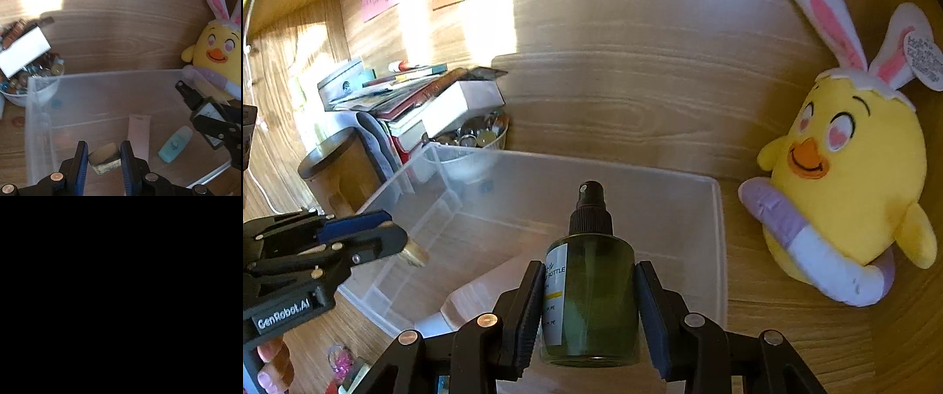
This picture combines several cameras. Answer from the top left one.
Estimate how far from the lens the wood-grain worktop at <4, 146> is. [inches]

6.6 inches

Is it the surface at <208, 164> or the surface at <122, 161> that's closer to the camera?

the surface at <122, 161>

Please estimate how far the wood-grain worktop at <4, 146> lies from the surface at <138, 94>. [inches]

8.1 inches

Tell me the distance from the camera to the surface at <138, 94>. [inches]

9.5 inches

Checking: how far is the surface at <141, 77> from my camera right now (inches)?

8.8 inches

